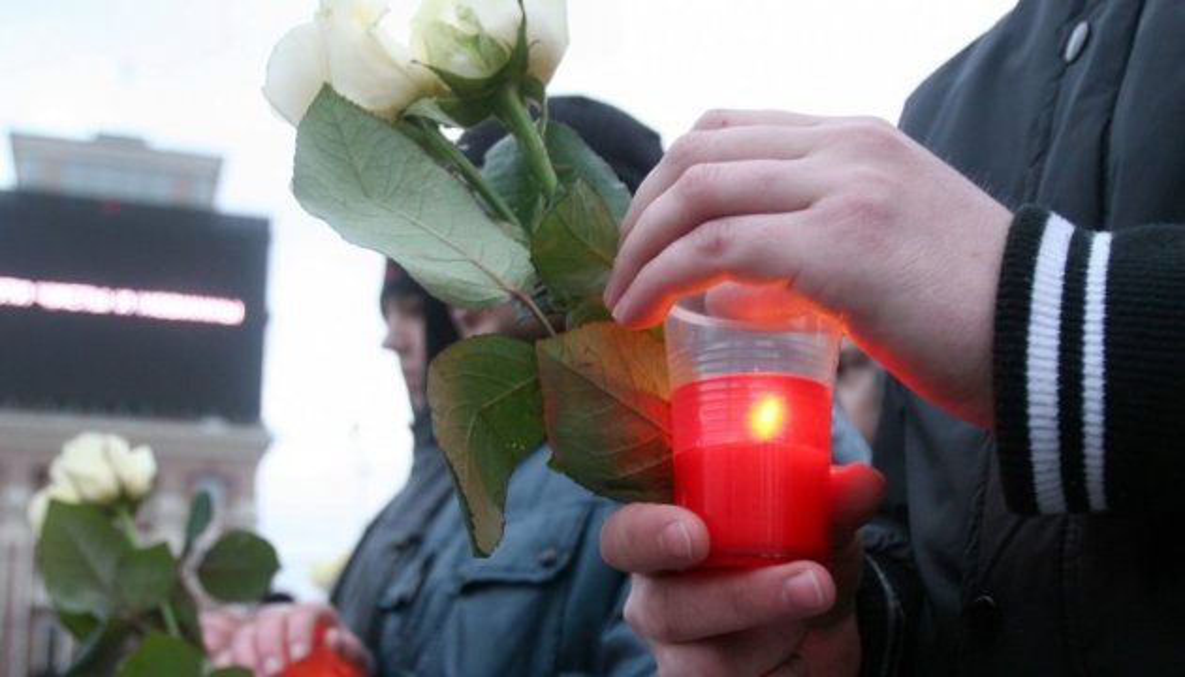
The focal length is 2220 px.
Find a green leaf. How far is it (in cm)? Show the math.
Location: (403, 205)
Opposite edges: (301, 125), (518, 290)
Apparent size = √((518 − 301)² + (290 − 125)²) = 273 px
True size ≈ 10.9 cm
Distance = focal length × true size / apparent size = 2220 × 10.9 / 273 = 88.6 cm
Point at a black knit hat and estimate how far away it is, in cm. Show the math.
Location: (593, 130)
Opposite edges: (382, 311), (623, 111)
Apparent size = √((623 − 382)² + (311 − 111)²) = 313 px
True size ≈ 22.5 cm
Distance = focal length × true size / apparent size = 2220 × 22.5 / 313 = 159.6 cm
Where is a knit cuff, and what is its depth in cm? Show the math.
Location: (1050, 365)
Opposite edges: (1046, 211), (1050, 512)
Apparent size = √((1050 − 1046)² + (512 − 211)²) = 301 px
True size ≈ 11.1 cm
Distance = focal length × true size / apparent size = 2220 × 11.1 / 301 = 81.9 cm
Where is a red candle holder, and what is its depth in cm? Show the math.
Location: (753, 429)
Opposite edges: (732, 309), (770, 563)
Apparent size = √((770 − 732)² + (563 − 309)²) = 257 px
True size ≈ 9.8 cm
Distance = focal length × true size / apparent size = 2220 × 9.8 / 257 = 84.7 cm
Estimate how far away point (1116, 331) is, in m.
0.81
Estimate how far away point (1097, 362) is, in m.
0.81
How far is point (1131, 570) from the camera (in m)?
0.89
